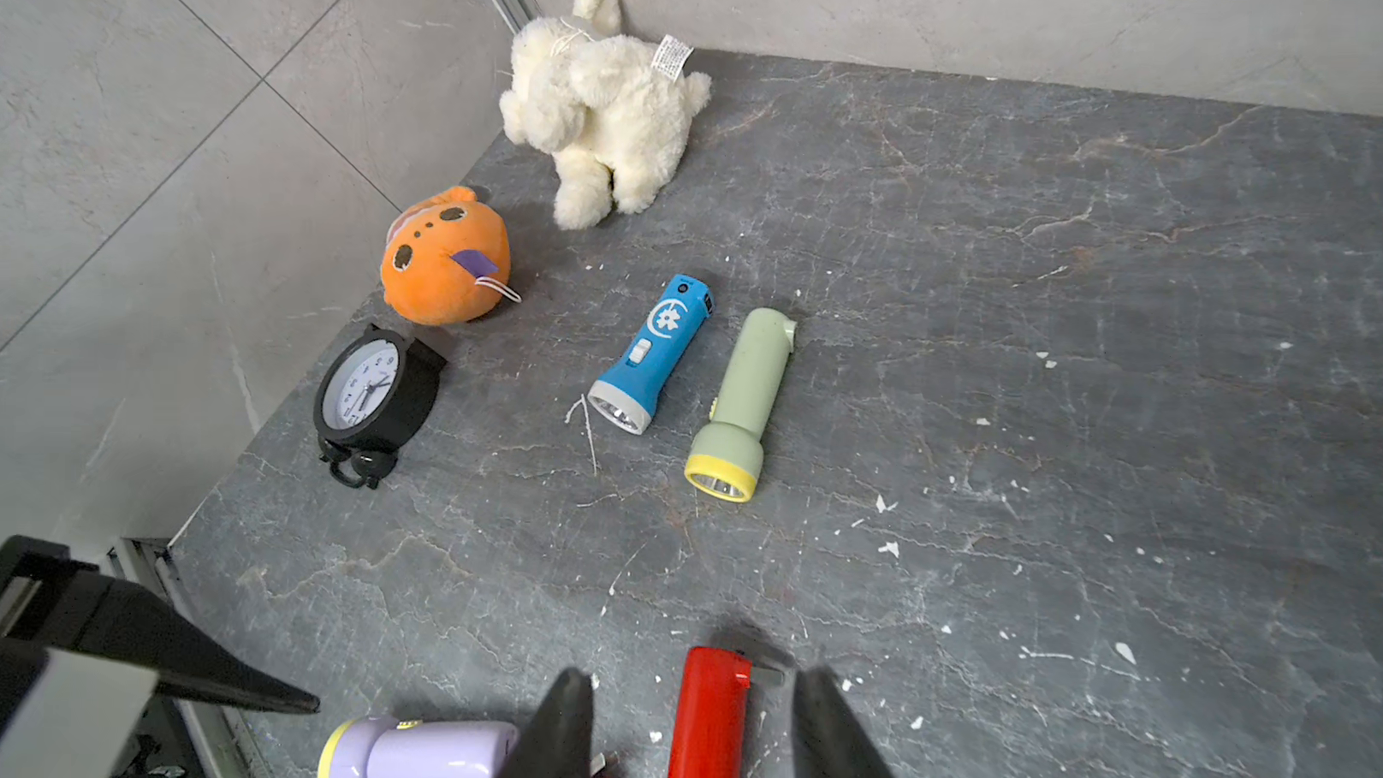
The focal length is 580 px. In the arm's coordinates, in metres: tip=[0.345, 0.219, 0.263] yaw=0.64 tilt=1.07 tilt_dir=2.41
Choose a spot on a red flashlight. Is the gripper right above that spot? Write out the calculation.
Red flashlight: at (703, 747)
Going straight down, the gripper lands at: (864, 742)
Offset right in the picture ≈ -0.078 m
Offset up in the picture ≈ -0.002 m
Picture right, in the arm's axes = (cos(yaw), sin(yaw)) = (cos(0.64), sin(0.64)) = (0.802, 0.597)
Picture up, in the arm's axes = (-sin(yaw), cos(yaw)) = (-0.597, 0.802)
Move = offset right × picture right + offset up × picture up = -0.078 × (0.802, 0.597) + (-0.002) × (-0.597, 0.802) = (-0.061, -0.048) m
Target = tip + move = (0.345, 0.219) + (-0.061, -0.048) = (0.284, 0.171) m
Length of the move = √((-0.061)² + (-0.048)²) = 0.078 m
Lined up (within 0.02 m)? 0.078 ≥ 0.02, so no
